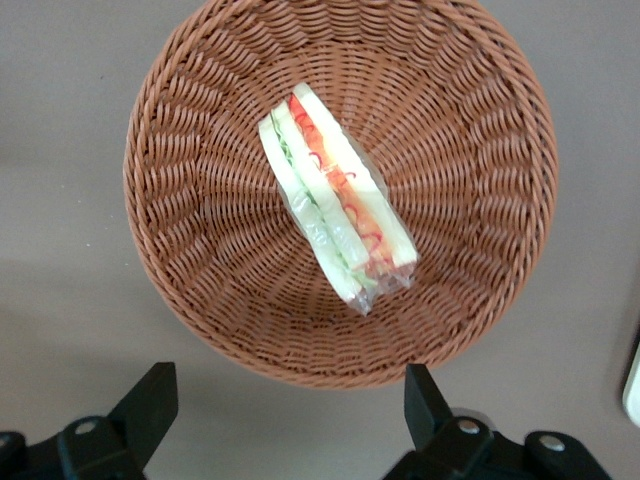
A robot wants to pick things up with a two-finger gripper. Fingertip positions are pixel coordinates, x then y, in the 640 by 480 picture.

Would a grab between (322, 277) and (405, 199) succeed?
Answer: Yes

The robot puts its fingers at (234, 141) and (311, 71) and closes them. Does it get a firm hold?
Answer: No

